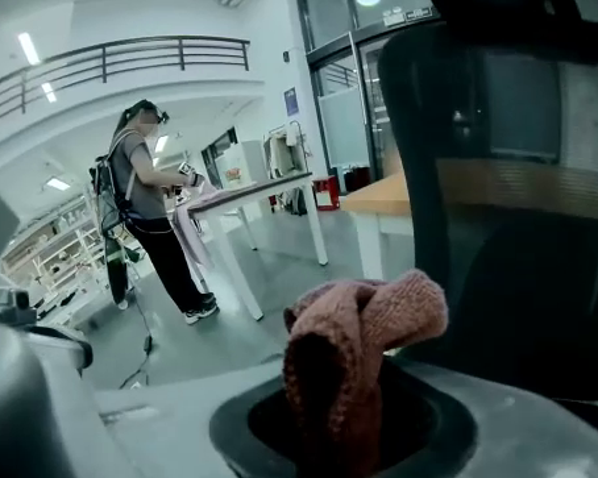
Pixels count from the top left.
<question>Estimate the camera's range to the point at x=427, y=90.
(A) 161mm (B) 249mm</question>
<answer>A</answer>
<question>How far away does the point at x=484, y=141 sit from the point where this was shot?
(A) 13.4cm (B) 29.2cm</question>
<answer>A</answer>
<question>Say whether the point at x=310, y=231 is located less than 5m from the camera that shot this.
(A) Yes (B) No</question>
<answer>A</answer>
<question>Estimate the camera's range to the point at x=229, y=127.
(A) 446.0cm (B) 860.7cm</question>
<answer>A</answer>
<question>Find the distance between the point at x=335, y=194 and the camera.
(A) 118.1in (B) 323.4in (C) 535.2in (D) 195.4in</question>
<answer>A</answer>
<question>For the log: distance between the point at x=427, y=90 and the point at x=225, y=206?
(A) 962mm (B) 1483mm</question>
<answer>A</answer>
